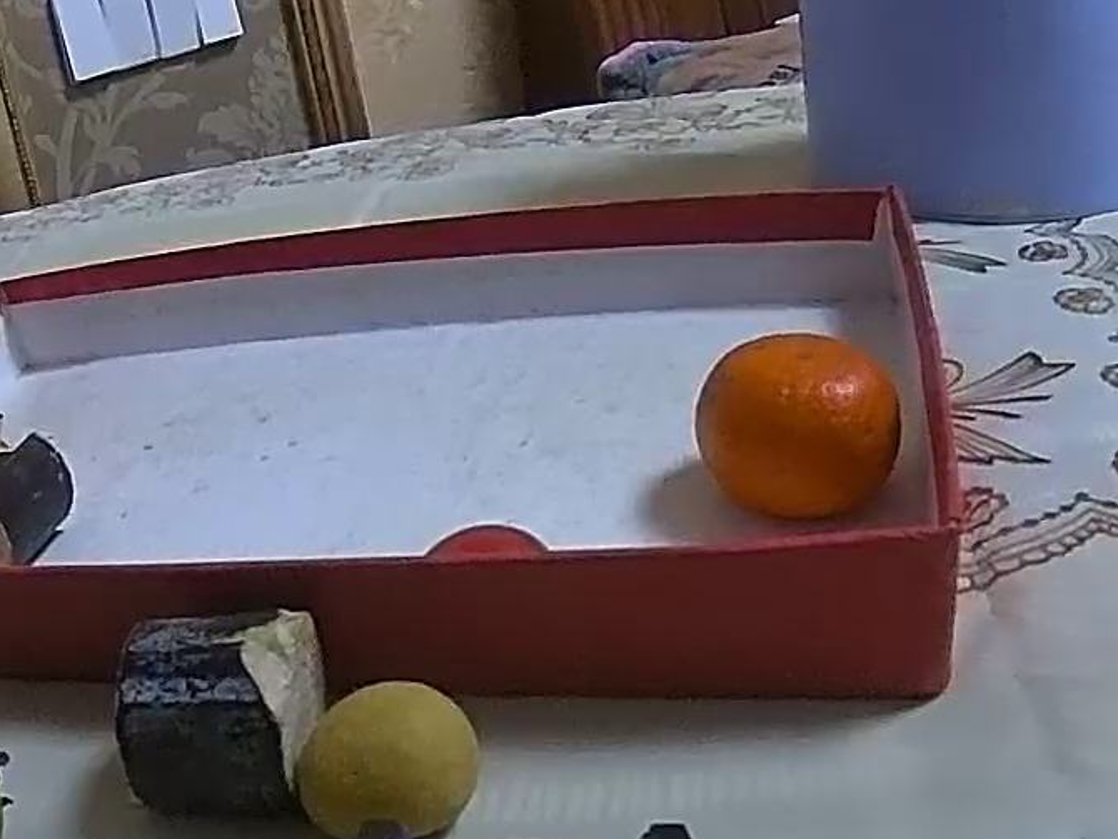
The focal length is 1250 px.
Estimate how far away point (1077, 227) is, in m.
0.409
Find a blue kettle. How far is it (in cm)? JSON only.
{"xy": [997, 20], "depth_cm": 39.7}
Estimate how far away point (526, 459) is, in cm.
30.5
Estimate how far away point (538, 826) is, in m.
0.196
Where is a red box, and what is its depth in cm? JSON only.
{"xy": [274, 419], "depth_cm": 35.6}
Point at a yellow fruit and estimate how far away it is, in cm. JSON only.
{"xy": [394, 751], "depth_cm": 19.2}
